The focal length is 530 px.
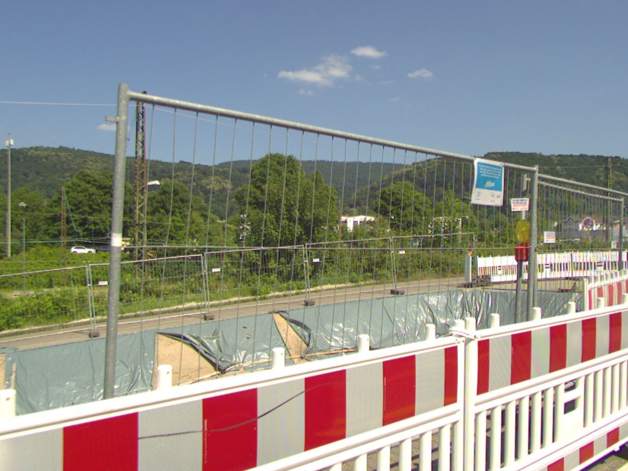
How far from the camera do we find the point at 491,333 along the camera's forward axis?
1715 centimetres

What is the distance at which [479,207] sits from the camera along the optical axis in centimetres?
381

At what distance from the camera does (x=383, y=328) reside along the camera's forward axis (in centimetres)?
1692

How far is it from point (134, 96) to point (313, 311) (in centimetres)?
1489

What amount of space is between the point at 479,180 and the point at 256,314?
13327 mm

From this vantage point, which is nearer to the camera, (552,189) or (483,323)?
(552,189)

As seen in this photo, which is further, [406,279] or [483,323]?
[406,279]

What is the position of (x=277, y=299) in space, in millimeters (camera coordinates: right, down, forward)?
(-1401, 2371, 20211)

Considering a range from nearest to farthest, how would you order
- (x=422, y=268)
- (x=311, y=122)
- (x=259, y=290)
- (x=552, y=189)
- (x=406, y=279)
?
(x=311, y=122)
(x=552, y=189)
(x=259, y=290)
(x=406, y=279)
(x=422, y=268)

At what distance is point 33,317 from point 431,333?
14497mm

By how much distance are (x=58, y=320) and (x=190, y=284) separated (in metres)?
5.59

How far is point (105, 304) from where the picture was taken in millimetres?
20172

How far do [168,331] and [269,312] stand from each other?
3239 millimetres

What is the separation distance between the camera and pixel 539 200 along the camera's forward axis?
4317 millimetres

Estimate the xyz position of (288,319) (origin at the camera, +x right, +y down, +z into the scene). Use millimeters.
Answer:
(-777, 2449, 16156)

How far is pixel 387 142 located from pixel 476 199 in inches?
39.6

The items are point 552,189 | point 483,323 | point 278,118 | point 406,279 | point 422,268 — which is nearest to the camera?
point 278,118

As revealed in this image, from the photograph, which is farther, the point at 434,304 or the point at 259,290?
the point at 259,290

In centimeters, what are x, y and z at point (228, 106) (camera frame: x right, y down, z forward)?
(-39, -56, 239)

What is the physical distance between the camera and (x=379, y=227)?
25.8 meters

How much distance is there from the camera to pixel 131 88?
6.79 ft

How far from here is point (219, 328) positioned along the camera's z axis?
15.3 m

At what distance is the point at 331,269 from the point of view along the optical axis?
81.9ft
